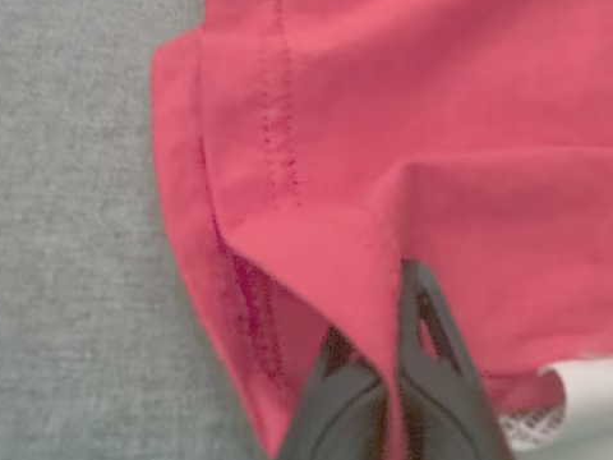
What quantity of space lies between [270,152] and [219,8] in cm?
4.3

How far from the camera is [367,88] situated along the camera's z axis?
5.53 inches

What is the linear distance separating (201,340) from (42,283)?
29 millimetres

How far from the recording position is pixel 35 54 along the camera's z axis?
15.1 cm

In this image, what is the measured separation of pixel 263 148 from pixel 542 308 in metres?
0.06

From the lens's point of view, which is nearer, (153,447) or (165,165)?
(153,447)

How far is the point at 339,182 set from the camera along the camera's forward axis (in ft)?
0.42

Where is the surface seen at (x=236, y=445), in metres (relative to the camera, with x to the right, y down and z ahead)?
(-0.010, 0.034, 0.099)

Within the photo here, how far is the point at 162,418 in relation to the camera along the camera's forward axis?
101mm

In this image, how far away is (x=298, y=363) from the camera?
0.337 ft

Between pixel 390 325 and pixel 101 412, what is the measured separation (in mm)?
47

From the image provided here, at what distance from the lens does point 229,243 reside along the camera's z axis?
0.363ft

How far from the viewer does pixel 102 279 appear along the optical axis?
11.5 cm

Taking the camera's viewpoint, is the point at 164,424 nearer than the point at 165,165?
Yes

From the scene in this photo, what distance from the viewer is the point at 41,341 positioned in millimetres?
107

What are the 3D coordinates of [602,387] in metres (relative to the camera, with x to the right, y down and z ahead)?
(0.049, 0.026, 0.098)

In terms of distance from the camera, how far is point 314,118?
13.5 centimetres

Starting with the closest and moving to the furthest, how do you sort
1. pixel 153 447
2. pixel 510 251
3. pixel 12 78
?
pixel 153 447 → pixel 510 251 → pixel 12 78

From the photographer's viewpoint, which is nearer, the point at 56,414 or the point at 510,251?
the point at 56,414

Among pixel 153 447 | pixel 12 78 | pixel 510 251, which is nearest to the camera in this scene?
pixel 153 447

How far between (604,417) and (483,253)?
3.7 cm

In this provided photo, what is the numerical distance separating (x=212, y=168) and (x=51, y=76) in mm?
49

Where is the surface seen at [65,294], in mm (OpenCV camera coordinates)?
(-40, 11, 112)
